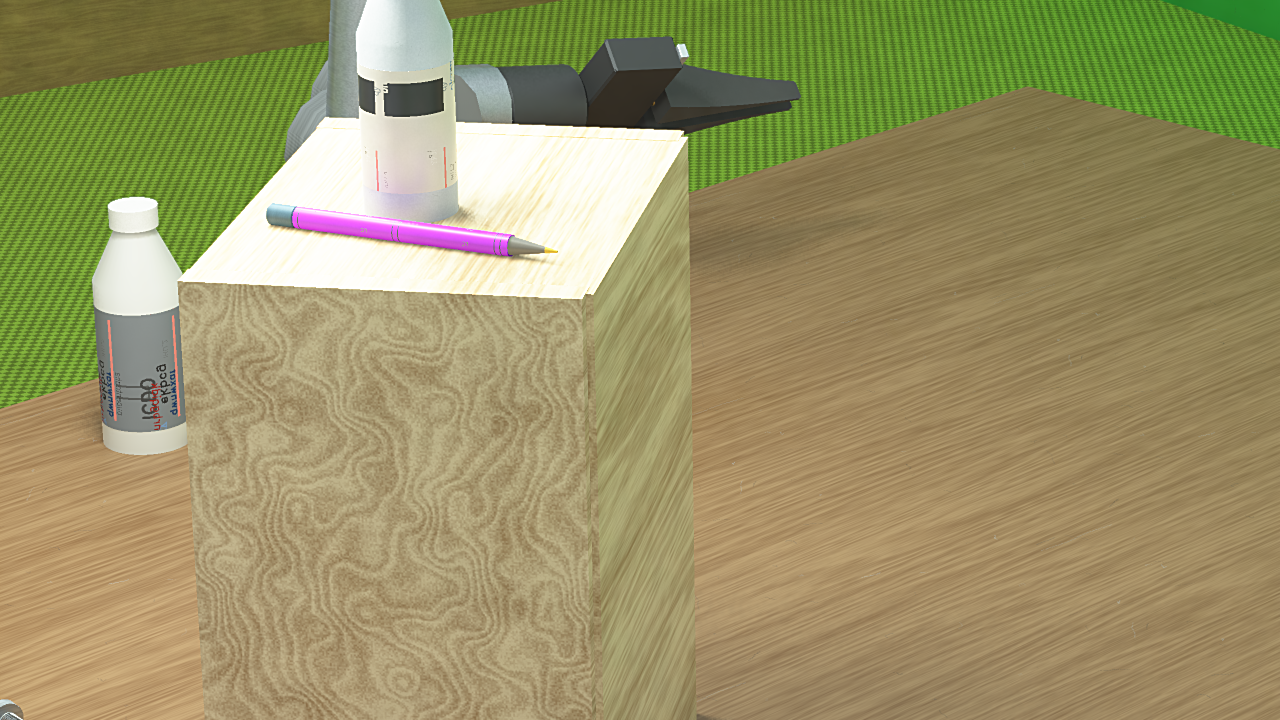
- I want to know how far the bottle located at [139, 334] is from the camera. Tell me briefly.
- Around 7.9 feet.
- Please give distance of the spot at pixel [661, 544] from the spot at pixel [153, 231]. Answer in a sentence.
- It's about 1.9 feet.
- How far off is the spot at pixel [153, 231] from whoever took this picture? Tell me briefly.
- About 7.9 feet from the camera.
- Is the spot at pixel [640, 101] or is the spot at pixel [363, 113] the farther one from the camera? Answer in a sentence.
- It's the spot at pixel [640, 101].
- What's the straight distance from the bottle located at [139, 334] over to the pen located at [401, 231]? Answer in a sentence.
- It's about 2.1 feet.
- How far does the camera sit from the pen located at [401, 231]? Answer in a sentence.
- The camera is 5.9 feet from the pen located at [401, 231].
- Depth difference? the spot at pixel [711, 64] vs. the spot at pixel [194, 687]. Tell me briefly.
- 12.9 feet more distance.
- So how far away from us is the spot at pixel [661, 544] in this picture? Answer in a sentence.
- That's 6.4 feet.
